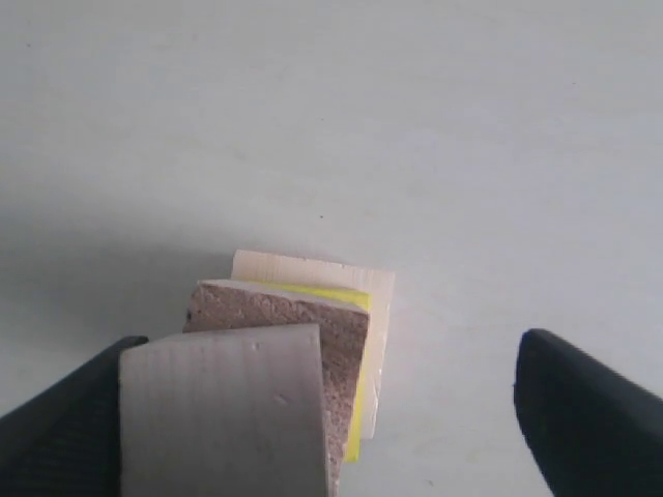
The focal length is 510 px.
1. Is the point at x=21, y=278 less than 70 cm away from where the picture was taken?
yes
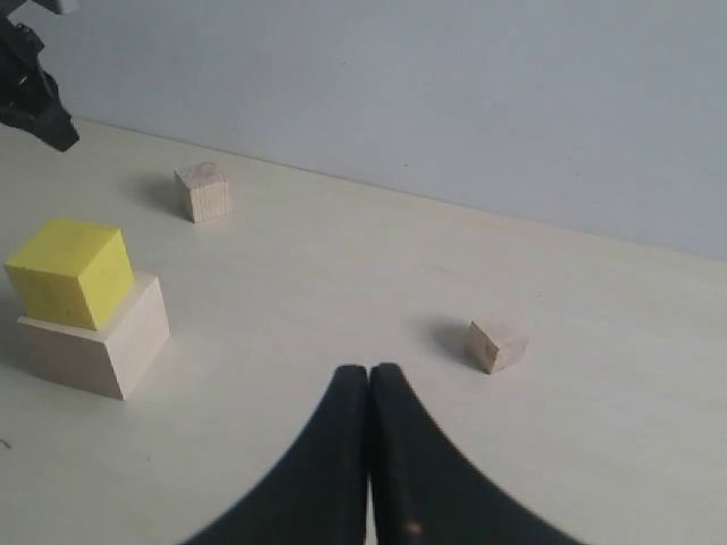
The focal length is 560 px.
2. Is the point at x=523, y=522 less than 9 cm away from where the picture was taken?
yes
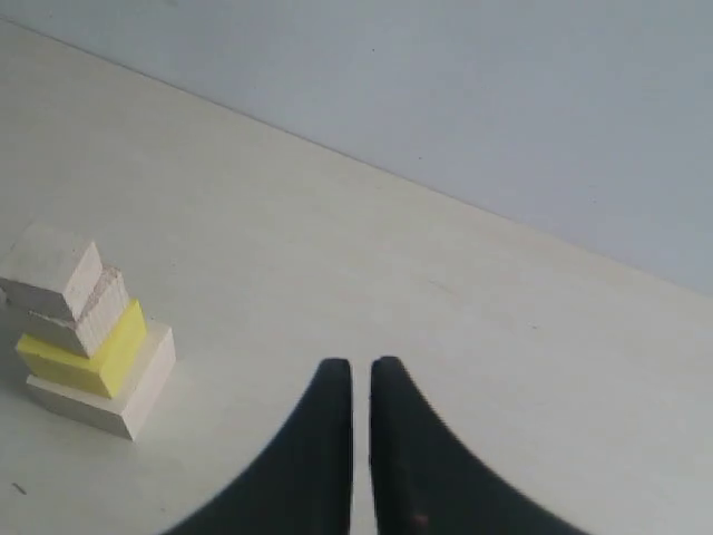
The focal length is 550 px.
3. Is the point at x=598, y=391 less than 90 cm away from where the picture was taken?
yes
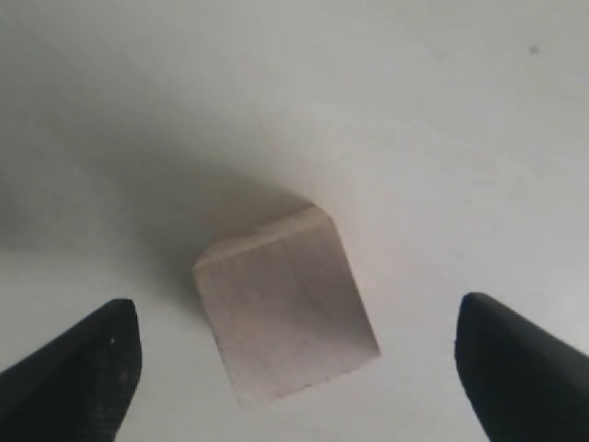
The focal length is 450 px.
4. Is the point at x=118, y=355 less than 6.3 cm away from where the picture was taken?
no
